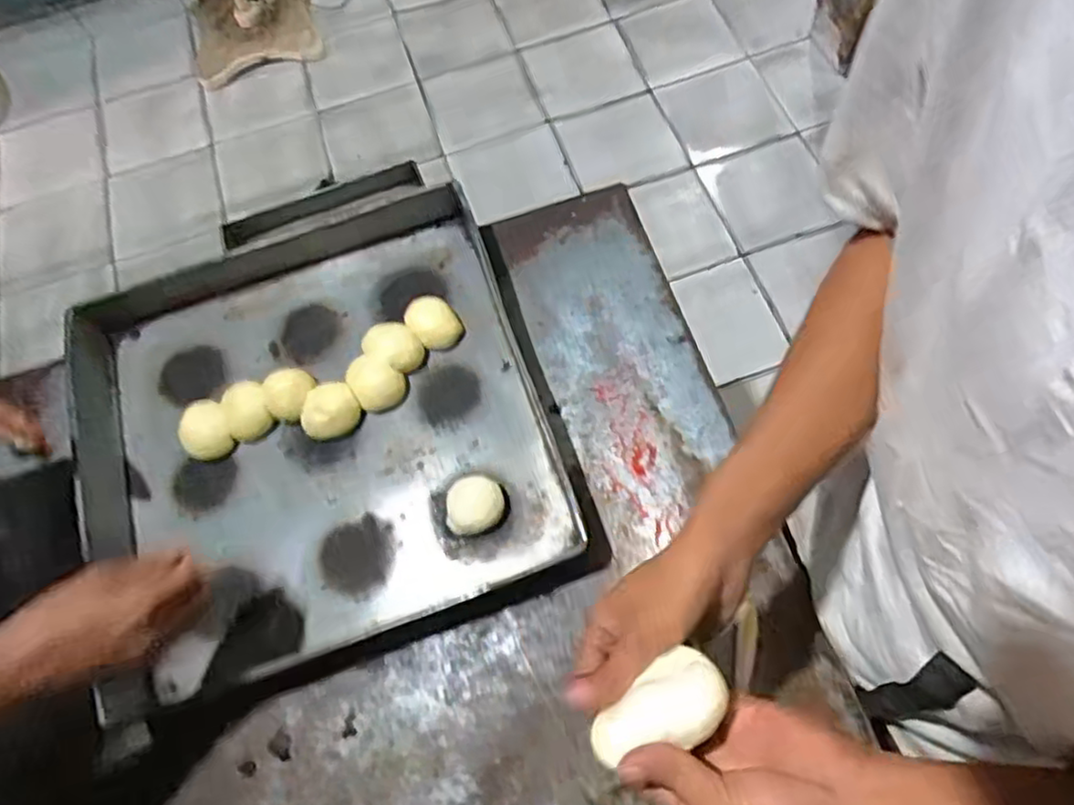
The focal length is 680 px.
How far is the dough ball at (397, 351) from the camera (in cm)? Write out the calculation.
Endpoints: (366, 331), (426, 360)
True size ≈ 7.2 cm
Size in pixels = √((426 − 366)² + (360 − 331)²) = 67 px
Depth = focal length × true size ÷ size in pixels = 680 × 7.2 ÷ 67 = 73.1 cm
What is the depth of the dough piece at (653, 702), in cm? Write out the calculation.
Endpoints: (604, 767), (715, 664)
True size ≈ 8.7 cm
Size in pixels = √((715 − 604)² + (767 − 664)²) = 151 px
Depth = focal length × true size ÷ size in pixels = 680 × 8.7 ÷ 151 = 39.2 cm
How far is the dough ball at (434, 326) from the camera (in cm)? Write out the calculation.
Endpoints: (413, 299), (455, 345)
True size ≈ 6.8 cm
Size in pixels = √((455 − 413)² + (345 − 299)²) = 62 px
Depth = focal length × true size ÷ size in pixels = 680 × 6.8 ÷ 62 = 74.6 cm
